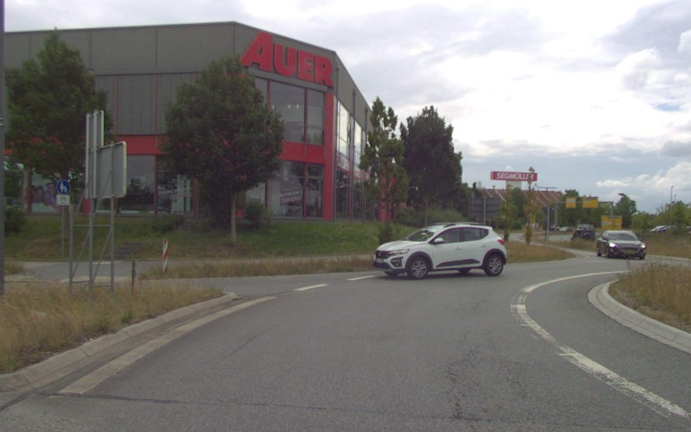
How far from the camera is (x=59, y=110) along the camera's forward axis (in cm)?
2246

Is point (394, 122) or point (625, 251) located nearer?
point (394, 122)

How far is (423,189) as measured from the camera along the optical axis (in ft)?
106

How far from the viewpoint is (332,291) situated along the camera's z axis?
1283cm

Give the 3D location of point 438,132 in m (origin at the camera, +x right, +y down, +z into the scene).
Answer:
(5.44, -4.76, 31.23)

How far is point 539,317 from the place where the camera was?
8599 mm

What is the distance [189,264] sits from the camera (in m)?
18.0

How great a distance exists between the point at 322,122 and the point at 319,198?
4.85 meters

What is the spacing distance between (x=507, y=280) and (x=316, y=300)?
7254mm

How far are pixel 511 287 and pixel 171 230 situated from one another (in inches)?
755

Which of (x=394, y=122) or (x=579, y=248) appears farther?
(x=579, y=248)

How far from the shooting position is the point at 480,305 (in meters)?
10.1

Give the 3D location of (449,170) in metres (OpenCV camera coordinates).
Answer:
(6.10, -2.61, 31.25)

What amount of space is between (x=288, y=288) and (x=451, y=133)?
20.0 metres

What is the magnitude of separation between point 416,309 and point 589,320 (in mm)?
2868

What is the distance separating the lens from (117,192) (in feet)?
29.7

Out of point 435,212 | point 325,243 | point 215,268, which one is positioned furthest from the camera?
point 435,212

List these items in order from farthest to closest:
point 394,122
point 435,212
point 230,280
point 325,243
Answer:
point 435,212 → point 325,243 → point 394,122 → point 230,280

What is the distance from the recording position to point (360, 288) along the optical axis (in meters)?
13.8

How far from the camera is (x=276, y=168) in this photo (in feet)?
74.1

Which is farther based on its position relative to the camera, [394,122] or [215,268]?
[394,122]

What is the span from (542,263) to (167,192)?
25.1m

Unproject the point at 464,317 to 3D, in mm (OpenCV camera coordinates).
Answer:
(1988, 1645, 8821)
